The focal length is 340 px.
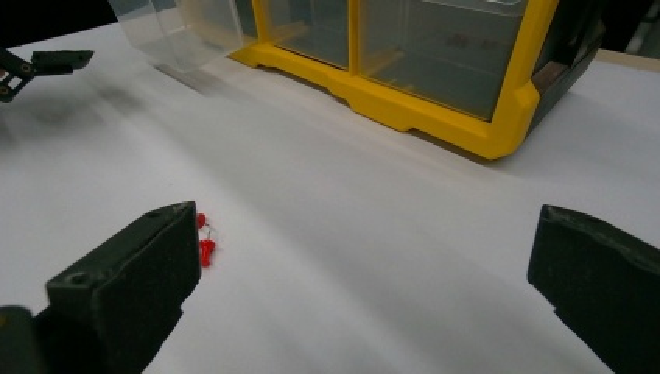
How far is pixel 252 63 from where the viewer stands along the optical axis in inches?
13.88

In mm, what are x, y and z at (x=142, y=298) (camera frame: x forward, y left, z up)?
(64, 36, -21)

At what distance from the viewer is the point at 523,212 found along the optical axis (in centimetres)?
18.9

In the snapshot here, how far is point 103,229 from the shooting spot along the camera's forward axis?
20.5cm

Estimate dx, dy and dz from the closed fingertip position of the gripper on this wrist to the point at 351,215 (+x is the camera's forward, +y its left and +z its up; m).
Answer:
(0.086, -0.004, -0.010)

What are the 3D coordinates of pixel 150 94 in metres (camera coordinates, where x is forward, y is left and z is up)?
(0.333, 0.177, 0.091)

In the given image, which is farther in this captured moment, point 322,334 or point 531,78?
point 531,78

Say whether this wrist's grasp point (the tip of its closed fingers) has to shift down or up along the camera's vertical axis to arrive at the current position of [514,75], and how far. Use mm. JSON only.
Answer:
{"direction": "up", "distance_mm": 66}

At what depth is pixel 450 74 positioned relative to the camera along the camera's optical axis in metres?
0.217

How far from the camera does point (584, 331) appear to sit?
76 mm

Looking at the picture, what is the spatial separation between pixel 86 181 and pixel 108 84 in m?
0.168

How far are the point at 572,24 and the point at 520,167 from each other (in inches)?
3.56

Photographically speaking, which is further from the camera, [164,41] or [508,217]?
[164,41]

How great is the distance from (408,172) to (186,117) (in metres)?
0.198

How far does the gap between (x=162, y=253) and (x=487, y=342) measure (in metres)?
0.133

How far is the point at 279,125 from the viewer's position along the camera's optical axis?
274 mm

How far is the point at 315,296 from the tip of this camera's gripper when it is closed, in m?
0.070

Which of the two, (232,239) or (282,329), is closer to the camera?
(282,329)

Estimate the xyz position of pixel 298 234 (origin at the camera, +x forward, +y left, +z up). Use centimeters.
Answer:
(19.1, 1.8, -2.7)

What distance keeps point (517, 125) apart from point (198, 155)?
0.215 metres

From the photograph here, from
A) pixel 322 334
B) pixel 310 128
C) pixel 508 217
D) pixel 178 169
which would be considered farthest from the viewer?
pixel 310 128

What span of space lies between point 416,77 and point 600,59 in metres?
0.218

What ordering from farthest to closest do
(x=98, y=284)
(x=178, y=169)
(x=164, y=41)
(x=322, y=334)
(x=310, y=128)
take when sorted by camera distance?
(x=164, y=41), (x=310, y=128), (x=178, y=169), (x=322, y=334), (x=98, y=284)

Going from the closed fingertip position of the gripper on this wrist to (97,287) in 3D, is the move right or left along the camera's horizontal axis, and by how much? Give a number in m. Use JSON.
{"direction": "left", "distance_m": 0.046}

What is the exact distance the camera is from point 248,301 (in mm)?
163

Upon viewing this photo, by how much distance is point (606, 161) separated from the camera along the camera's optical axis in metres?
0.216

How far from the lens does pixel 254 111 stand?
0.293 m
